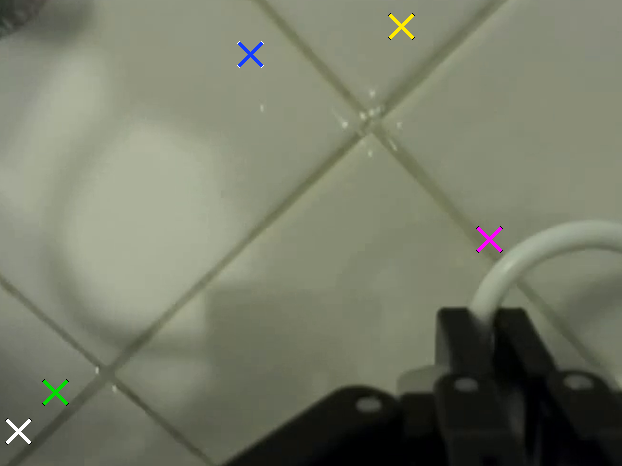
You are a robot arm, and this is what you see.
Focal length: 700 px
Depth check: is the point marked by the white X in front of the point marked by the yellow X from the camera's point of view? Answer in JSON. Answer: {"answer": false}
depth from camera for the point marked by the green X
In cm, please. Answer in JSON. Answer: {"answer_cm": 22}
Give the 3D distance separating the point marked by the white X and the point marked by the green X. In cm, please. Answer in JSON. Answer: {"answer_cm": 2}
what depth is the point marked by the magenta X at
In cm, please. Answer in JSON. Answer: {"answer_cm": 19}
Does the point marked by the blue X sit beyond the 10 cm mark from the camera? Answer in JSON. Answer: {"answer": true}
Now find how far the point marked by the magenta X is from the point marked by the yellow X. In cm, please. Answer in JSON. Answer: {"answer_cm": 6}
